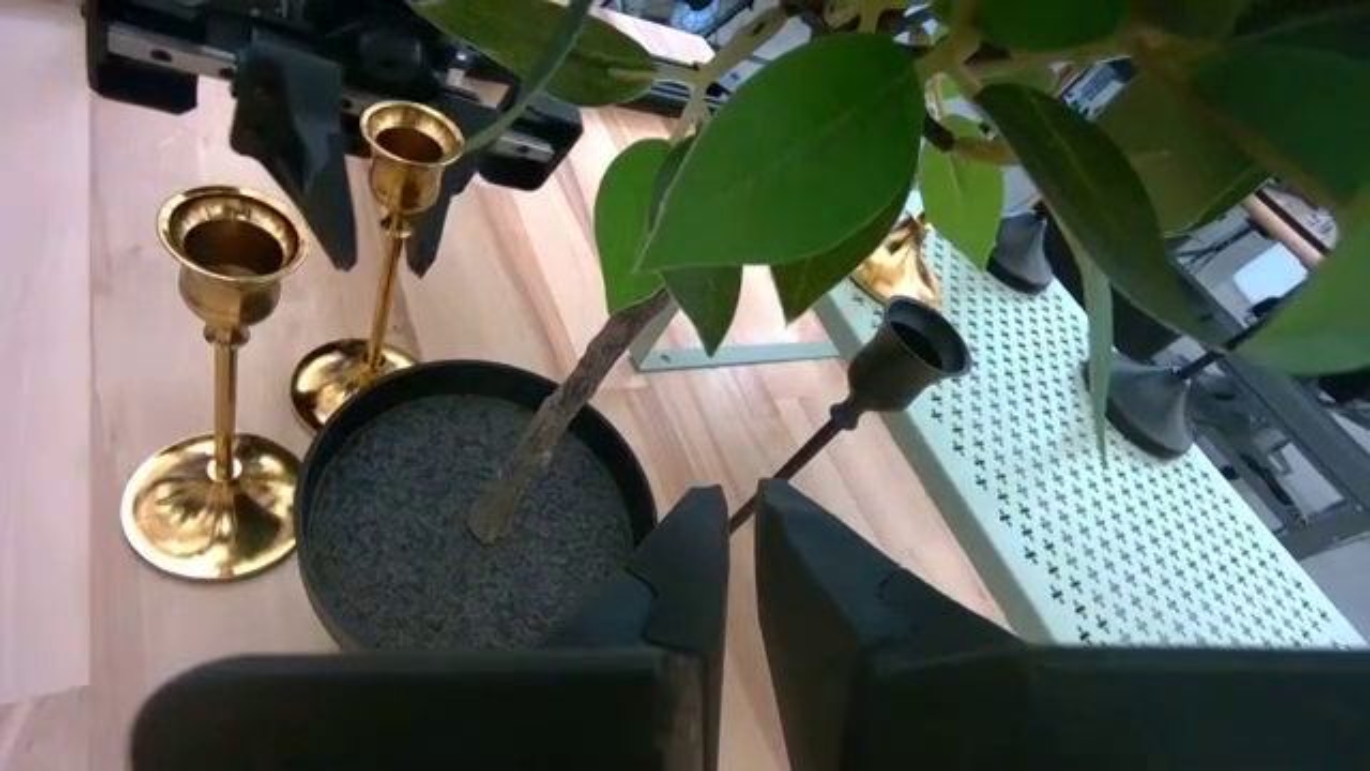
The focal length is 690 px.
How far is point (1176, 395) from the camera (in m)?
0.370
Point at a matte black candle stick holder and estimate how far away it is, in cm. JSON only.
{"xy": [915, 354], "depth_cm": 21.2}
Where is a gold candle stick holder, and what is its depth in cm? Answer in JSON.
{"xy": [206, 512], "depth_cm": 27.4}
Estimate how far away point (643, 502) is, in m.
0.266
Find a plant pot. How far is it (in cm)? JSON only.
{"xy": [416, 590], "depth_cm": 22.0}
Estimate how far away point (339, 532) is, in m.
0.219
